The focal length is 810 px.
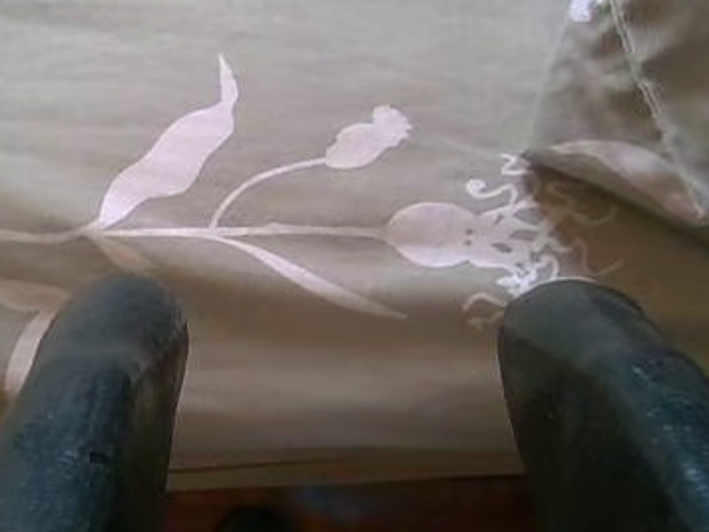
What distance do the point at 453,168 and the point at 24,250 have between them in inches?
5.70

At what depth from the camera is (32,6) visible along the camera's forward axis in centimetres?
26.8

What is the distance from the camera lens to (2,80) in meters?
0.26

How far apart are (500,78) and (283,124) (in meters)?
0.08

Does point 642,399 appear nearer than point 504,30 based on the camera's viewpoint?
Yes

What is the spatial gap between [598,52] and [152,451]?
0.681 feet

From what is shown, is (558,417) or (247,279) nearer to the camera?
(558,417)

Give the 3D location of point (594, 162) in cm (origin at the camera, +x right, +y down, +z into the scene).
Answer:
(7.1, -3.1, 24.9)

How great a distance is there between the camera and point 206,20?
0.28 metres

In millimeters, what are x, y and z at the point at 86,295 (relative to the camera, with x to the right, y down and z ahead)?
(-32, 4, 93)

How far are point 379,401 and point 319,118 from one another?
98 mm

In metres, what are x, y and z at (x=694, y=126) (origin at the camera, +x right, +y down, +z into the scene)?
(0.095, -0.039, 0.236)

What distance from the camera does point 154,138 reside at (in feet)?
0.87

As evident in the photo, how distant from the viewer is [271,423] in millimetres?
270

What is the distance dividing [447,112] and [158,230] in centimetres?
10.6

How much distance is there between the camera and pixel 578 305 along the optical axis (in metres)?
0.09

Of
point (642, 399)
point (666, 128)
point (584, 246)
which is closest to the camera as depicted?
point (642, 399)

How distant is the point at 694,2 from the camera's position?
8.98 inches

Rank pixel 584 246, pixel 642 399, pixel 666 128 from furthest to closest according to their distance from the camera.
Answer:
pixel 584 246 → pixel 666 128 → pixel 642 399

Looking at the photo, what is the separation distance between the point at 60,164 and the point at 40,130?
0.01 m

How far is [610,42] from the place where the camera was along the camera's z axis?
241 mm

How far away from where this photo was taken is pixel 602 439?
0.08 meters
